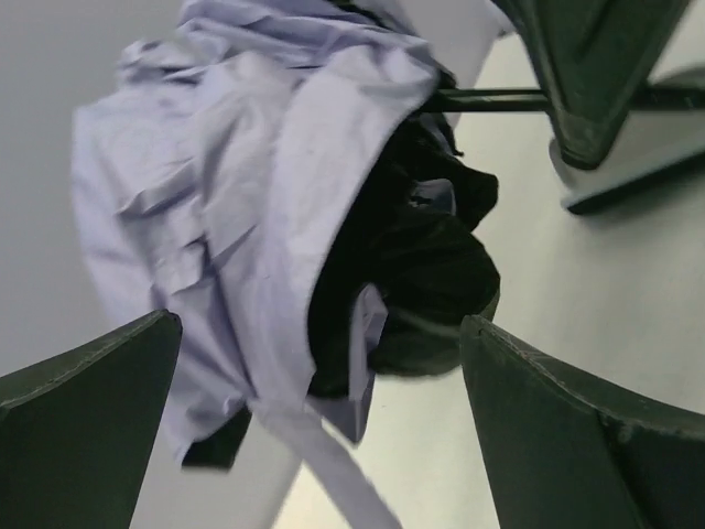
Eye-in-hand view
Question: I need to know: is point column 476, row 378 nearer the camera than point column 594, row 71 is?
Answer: Yes.

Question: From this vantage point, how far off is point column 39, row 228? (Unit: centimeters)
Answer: 46.9

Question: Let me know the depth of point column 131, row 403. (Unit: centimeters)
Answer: 11.4

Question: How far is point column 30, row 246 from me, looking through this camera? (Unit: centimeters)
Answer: 46.5

